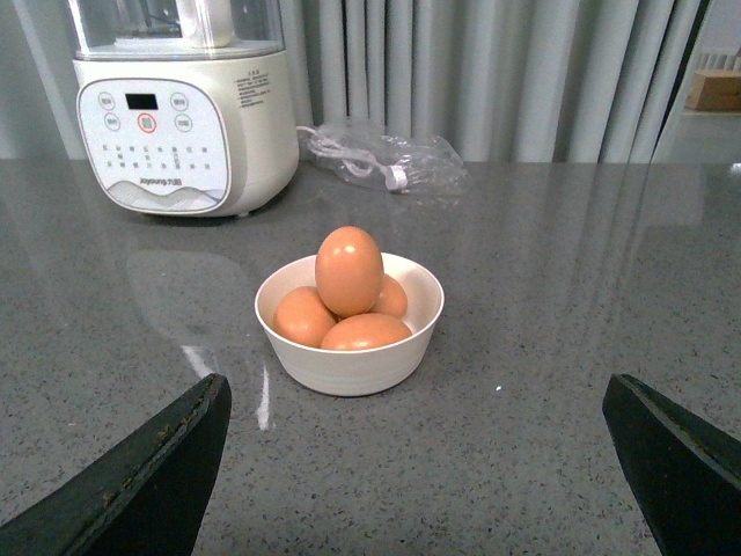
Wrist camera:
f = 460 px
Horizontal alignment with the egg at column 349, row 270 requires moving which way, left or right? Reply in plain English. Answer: Aligning the TCP with the egg at column 349, row 270 requires a shift to the left.
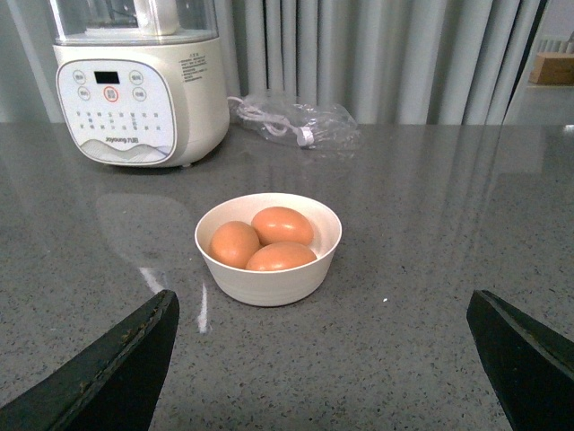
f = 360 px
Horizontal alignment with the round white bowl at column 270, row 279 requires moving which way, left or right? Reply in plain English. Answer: Aligning the TCP with the round white bowl at column 270, row 279 requires a shift to the left.
